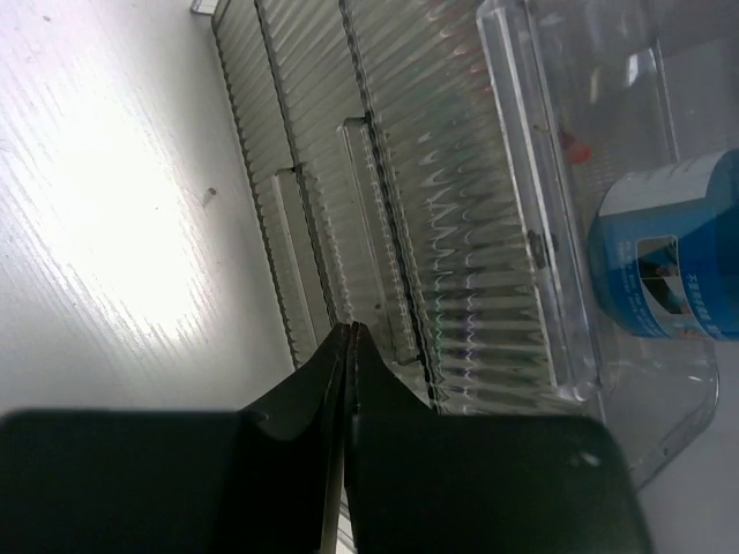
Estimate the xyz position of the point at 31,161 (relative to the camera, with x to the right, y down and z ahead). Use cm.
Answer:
(-12.8, -4.7, 16.9)

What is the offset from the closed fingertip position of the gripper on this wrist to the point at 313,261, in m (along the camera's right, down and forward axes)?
(-0.014, -0.025, 0.014)

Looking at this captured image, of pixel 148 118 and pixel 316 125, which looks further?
pixel 148 118

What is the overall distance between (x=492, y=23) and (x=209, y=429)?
0.082 metres

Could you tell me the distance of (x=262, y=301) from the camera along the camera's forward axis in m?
0.213

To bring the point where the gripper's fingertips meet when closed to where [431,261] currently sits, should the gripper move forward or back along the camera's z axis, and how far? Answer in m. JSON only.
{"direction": "back", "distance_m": 0.035}

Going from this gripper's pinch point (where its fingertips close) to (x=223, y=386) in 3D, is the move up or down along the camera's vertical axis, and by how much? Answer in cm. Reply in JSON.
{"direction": "down", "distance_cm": 2.9}

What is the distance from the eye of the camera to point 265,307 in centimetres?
21.3

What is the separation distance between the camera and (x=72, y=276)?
6.85 inches

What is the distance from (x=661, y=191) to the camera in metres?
0.143

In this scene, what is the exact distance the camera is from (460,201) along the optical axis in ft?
0.336

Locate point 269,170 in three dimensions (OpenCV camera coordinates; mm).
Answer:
(-41, -47, 185)

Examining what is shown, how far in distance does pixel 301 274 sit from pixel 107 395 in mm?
92

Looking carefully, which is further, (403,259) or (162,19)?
(162,19)

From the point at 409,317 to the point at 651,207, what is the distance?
8.8 cm

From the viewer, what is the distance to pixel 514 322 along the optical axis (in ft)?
0.317

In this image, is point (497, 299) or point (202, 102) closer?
point (497, 299)

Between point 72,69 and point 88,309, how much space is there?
3.77 inches

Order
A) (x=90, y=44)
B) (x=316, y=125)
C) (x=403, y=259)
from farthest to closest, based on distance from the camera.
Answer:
(x=90, y=44) → (x=316, y=125) → (x=403, y=259)

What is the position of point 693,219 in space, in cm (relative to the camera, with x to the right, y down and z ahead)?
(9.5, -1.9, 13.2)

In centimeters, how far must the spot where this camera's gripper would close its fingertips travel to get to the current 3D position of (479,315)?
5.6

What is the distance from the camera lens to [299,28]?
142 mm

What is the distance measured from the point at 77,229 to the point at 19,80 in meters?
0.059

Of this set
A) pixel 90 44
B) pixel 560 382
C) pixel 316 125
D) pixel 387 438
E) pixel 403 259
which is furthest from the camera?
pixel 90 44

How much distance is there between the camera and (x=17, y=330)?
16.4 centimetres

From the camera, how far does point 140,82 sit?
0.625ft

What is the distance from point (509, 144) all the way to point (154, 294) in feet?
0.523
